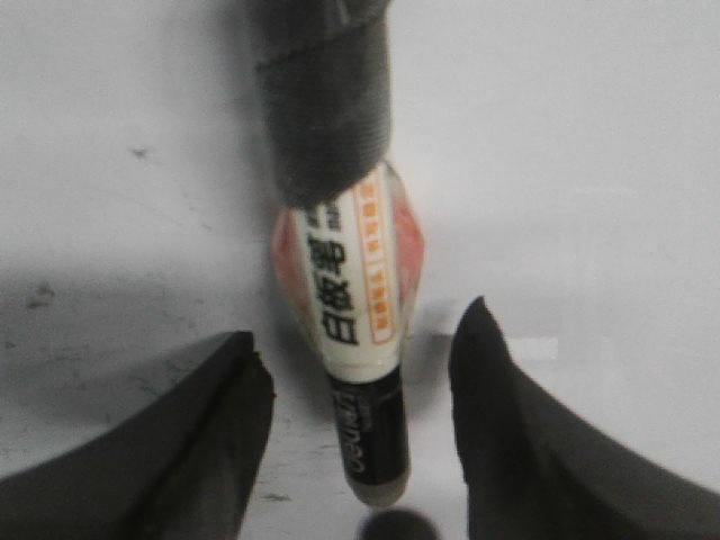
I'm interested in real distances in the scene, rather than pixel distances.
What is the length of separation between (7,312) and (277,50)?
0.089 m

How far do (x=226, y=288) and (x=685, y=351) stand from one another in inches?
4.35

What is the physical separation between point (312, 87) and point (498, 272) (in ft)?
0.216

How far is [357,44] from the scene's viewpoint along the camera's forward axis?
74 mm

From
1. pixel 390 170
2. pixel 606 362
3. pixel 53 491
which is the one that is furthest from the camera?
pixel 606 362

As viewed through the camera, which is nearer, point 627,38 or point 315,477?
point 627,38

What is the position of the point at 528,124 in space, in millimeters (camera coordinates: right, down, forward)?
(32, -23, 105)

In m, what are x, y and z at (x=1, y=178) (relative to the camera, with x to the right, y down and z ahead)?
(-0.068, -0.013, 0.105)

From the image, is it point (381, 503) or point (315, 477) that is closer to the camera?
point (381, 503)

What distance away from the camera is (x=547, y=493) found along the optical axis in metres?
0.073

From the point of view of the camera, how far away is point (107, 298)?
0.390ft

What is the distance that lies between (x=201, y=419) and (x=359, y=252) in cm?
3.6

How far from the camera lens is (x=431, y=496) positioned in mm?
156

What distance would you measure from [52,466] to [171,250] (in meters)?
0.051

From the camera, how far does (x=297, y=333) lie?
126 mm

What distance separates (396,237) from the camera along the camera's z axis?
92mm

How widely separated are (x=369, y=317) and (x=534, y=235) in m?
0.044

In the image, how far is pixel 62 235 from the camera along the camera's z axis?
4.37 inches

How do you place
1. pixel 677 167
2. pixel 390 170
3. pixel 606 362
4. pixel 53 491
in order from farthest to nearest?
pixel 606 362 > pixel 677 167 > pixel 390 170 > pixel 53 491

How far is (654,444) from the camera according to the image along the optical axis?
5.96 inches

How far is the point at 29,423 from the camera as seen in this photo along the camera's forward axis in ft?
0.442

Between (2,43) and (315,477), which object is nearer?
(2,43)

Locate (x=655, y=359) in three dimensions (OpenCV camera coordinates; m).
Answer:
(0.072, 0.028, 0.136)
